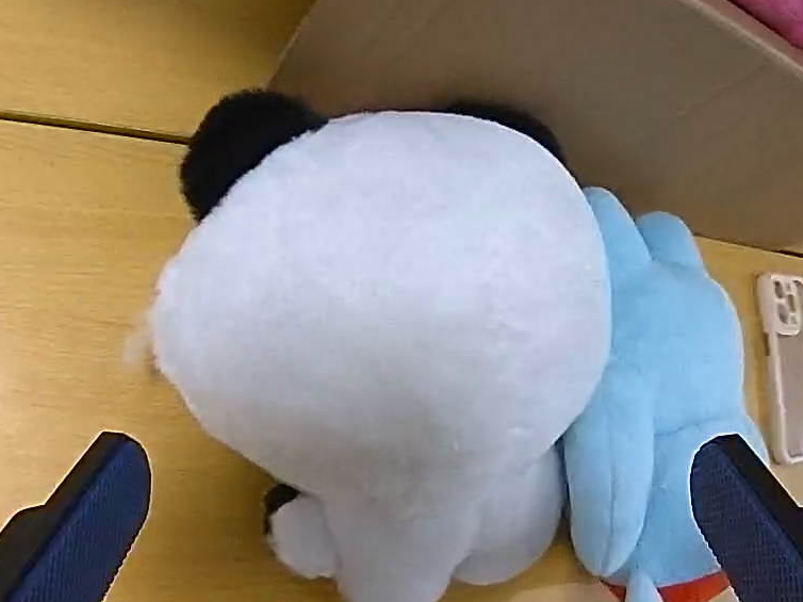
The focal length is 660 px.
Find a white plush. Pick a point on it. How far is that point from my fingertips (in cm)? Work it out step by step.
Where the fingertips would meet: pixel (419, 418), depth ≈ 13.1 cm
White plush: pixel (386, 318), depth ≈ 18.6 cm
Ahead = object depth − fingertip depth = 18.6 − 13.1 = 5.5 cm
Right of the fingertips ≈ -1.0 cm
Down from the fingertips ≈ -1.5 cm
Distance = √(ahead² + right² + down²) = √(5.5² + (-1.0)² + (-1.5)²) = 5.8 cm
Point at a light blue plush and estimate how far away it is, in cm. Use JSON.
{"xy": [670, 389], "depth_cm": 27.0}
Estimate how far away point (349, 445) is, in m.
0.193
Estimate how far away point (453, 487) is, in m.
0.202
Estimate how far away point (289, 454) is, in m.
0.197
